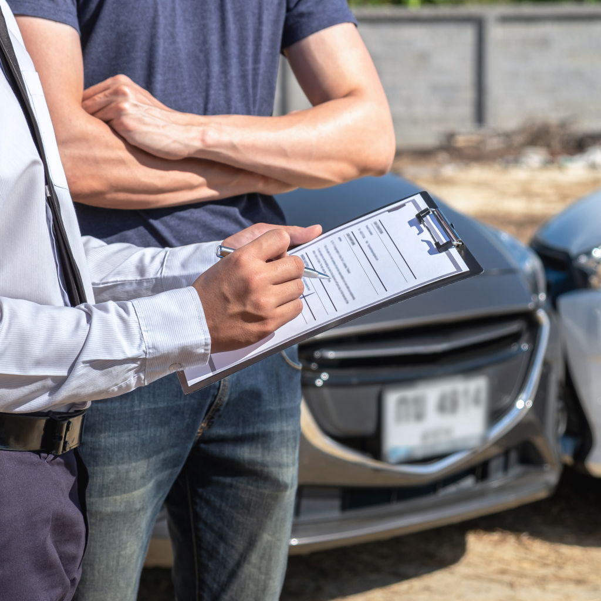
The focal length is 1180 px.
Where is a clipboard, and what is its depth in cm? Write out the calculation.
Pixel: (357, 261)
Opposite edges: (182, 384), (449, 223)
Size in pixels = √((449 − 182)² + (384 − 223)²) = 312 px
Actual size ≈ 35.4 cm
Depth = focal length × actual size / size in pixels = 1180 × 35.4 / 312 = 133.9 cm
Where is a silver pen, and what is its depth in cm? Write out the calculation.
Pixel: (306, 273)
Opposite edges: (217, 249), (328, 277)
Size in pixels = √((328 − 217)² + (277 − 249)²) = 114 px
Actual size ≈ 13.3 cm
Depth = focal length × actual size / size in pixels = 1180 × 13.3 / 114 = 137.7 cm
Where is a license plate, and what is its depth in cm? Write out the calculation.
Pixel: (433, 418)
Opposite edges: (382, 434), (487, 399)
Size in pixels = √((487 − 382)² + (434 − 399)²) = 111 px
Actual size ≈ 20.2 cm
Depth = focal length × actual size / size in pixels = 1180 × 20.2 / 111 = 214.7 cm
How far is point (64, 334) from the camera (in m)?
1.210
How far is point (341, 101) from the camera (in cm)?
160.9
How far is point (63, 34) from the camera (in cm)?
143.5
